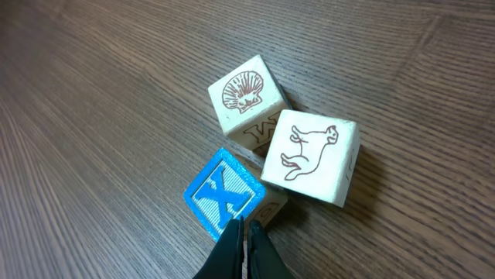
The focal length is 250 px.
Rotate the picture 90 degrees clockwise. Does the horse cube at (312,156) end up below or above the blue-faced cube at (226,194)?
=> below
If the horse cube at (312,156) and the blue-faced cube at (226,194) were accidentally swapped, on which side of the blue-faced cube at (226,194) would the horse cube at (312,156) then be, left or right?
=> left
